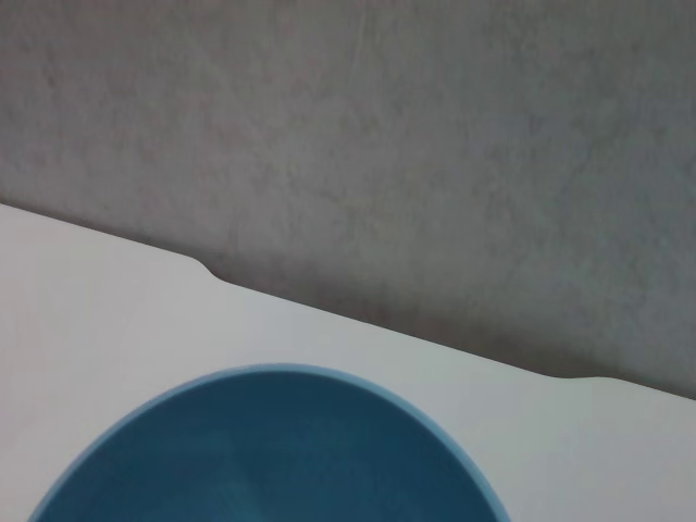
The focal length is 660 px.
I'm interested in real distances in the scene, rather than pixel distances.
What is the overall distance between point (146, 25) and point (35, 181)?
0.830 ft

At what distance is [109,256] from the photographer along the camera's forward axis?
2.237ft

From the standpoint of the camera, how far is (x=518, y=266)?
55.0 centimetres

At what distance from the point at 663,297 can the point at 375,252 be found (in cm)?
24.0

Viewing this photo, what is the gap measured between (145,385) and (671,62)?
0.44m

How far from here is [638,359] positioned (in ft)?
1.82

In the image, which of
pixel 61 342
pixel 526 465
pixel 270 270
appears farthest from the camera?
pixel 270 270

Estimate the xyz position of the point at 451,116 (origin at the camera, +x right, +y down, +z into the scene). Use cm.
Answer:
(7.4, -11.2, 50.5)

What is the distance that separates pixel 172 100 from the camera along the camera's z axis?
599 mm

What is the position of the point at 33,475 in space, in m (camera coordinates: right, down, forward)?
(-0.204, 0.135, 0.422)

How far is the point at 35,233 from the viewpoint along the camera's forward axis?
71.2cm

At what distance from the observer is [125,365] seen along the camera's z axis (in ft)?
1.73

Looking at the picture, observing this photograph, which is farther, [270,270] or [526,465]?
[270,270]

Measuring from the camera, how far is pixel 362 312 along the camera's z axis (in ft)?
2.13

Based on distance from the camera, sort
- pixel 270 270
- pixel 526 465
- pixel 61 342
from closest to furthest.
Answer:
1. pixel 526 465
2. pixel 61 342
3. pixel 270 270

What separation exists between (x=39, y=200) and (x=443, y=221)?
46.2cm

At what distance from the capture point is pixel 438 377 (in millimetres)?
542

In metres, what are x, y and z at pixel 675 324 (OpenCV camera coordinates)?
(0.253, 0.049, 0.525)

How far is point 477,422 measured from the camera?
0.50m

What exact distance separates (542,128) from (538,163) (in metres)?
0.03

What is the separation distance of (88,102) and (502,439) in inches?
19.08

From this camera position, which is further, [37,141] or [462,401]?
[37,141]

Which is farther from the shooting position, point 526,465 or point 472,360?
point 472,360
